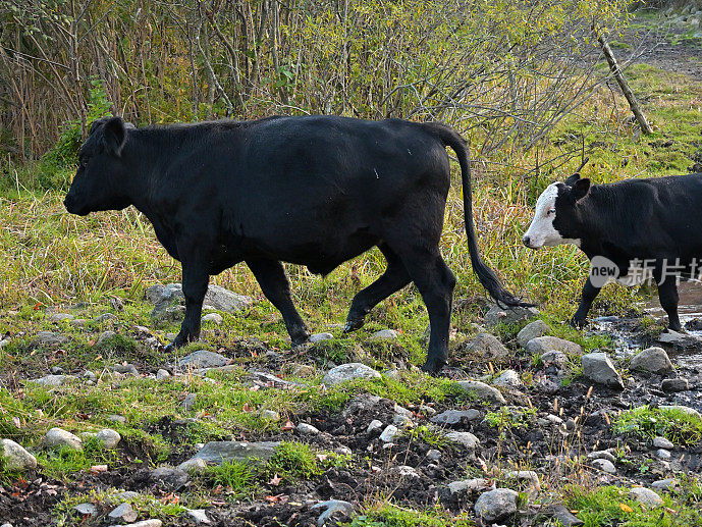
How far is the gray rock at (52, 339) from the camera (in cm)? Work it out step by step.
Endpoints: (36, 338), (67, 338)
True span ≈ 23.4 cm
Apparent span = 67 − 36 = 31 px
Focal length ≈ 1850 px
Distance from the camera = focal length × true span / apparent span = 1850 × 23.4 / 31 = 1396.5 cm
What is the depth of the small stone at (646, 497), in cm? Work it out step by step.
Endpoints: (632, 488), (660, 506)
True span ≈ 14.9 cm
Apparent span = √((660 − 632)² + (506 − 488)²) = 33 px
Distance from the camera = focal length × true span / apparent span = 1850 × 14.9 / 33 = 835.3 cm
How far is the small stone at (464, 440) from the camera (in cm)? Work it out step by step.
Endpoints: (446, 433), (479, 447)
True span ≈ 18.7 cm
Apparent span = √((479 − 446)² + (447 − 433)²) = 36 px
Distance from the camera = focal length × true span / apparent span = 1850 × 18.7 / 36 = 961.0 cm
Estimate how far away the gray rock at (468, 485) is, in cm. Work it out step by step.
Endpoints: (448, 488), (488, 483)
True span ≈ 18.9 cm
Apparent span = √((488 − 448)² + (488 − 483)²) = 40 px
Distance from the camera = focal length × true span / apparent span = 1850 × 18.9 / 40 = 874.1 cm
